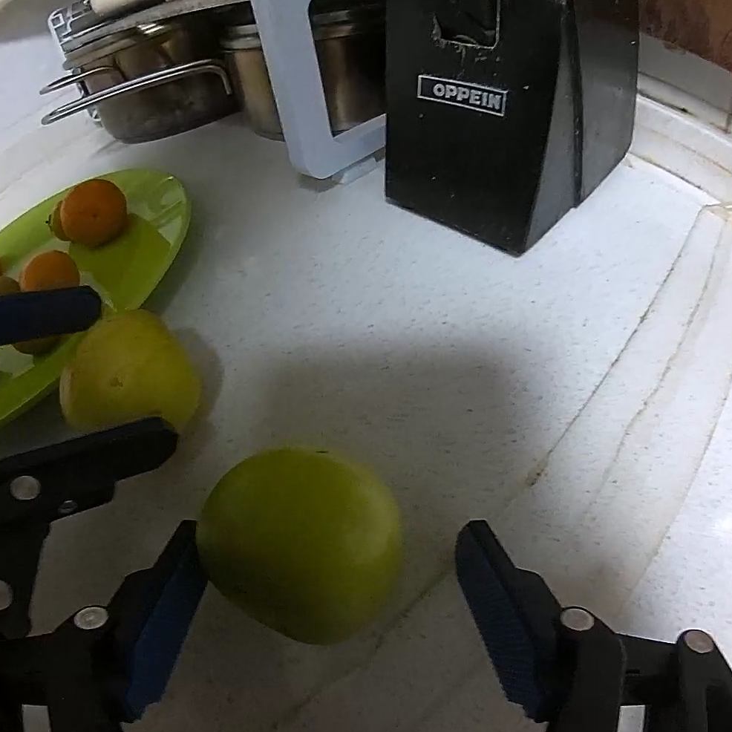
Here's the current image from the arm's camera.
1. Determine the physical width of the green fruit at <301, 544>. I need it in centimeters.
My estimate is 4.7 cm.
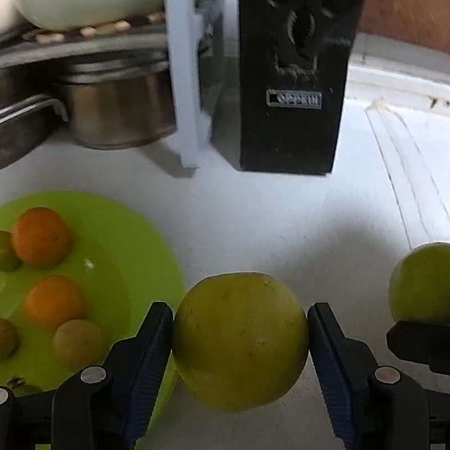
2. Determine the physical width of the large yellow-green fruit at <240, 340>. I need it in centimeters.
My estimate is 4.6 cm.
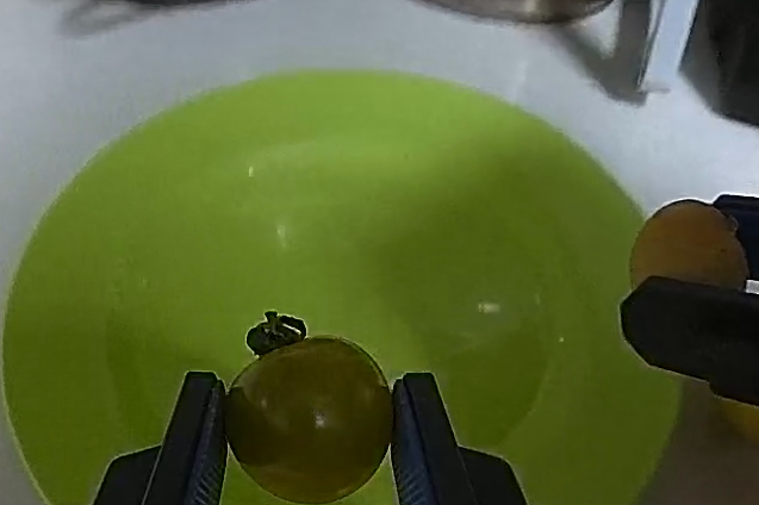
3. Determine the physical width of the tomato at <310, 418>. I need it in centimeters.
My estimate is 2.8 cm.
